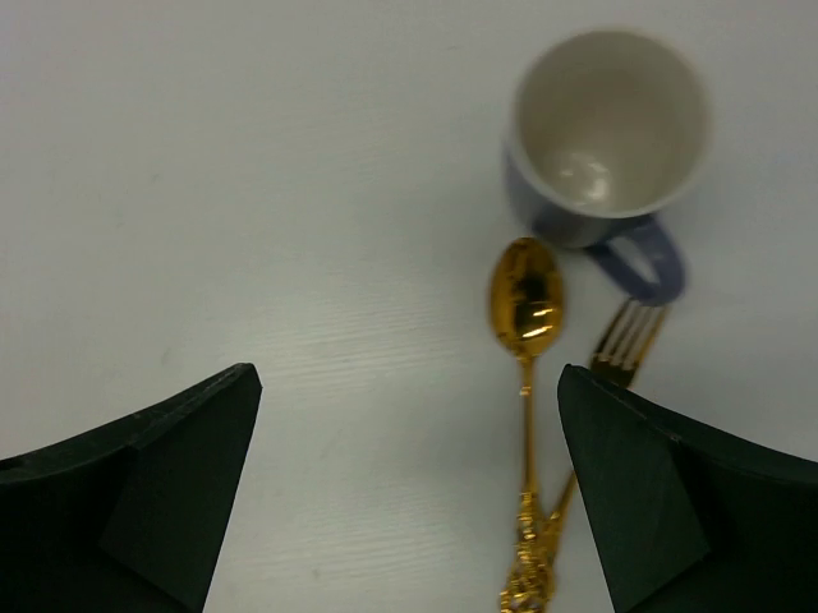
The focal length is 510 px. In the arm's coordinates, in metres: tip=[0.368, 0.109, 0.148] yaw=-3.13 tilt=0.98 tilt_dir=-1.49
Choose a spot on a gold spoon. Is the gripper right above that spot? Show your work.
Gold spoon: at (525, 307)
Where the gripper would land: (436, 370)
Offset right in the image ≈ 0.051 m
Offset up in the image ≈ 0.035 m
Image right, in the arm's axes = (cos(yaw), sin(yaw)) = (cos(-3.13), sin(-3.13)) = (-1.000, -0.012)
Image up, in the arm's axes = (-sin(yaw), cos(yaw)) = (0.012, -1.000)
Move = offset right × image right + offset up × image up = 0.051 × (-1.000, -0.012) + 0.035 × (0.012, -1.000) = (-0.051, -0.036) m
New position = tip + move = (0.368, 0.109) + (-0.051, -0.036) = (0.317, 0.073) m
Length of the move = √((-0.051)² + (-0.036)²) = 0.062 m
Lined up (within 0.02 m)? 0.062 ≥ 0.02, so no
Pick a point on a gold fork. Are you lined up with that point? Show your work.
Gold fork: at (626, 339)
Where the gripper would land: (436, 370)
Offset right in the image ≈ 0.108 m
Offset up in the image ≈ 0.017 m
Image right, in the arm's axes = (cos(yaw), sin(yaw)) = (cos(-3.13), sin(-3.13)) = (-1.000, -0.012)
Image up, in the arm's axes = (-sin(yaw), cos(yaw)) = (0.012, -1.000)
Move = offset right × image right + offset up × image up = 0.108 × (-1.000, -0.012) + 0.017 × (0.012, -1.000) = (-0.108, -0.018) m
New position = tip + move = (0.368, 0.109) + (-0.108, -0.018) = (0.260, 0.091) m
Length of the move = √((-0.108)² + (-0.018)²) = 0.109 m
Lined up (within 0.02 m)? 0.109 ≥ 0.02, so no
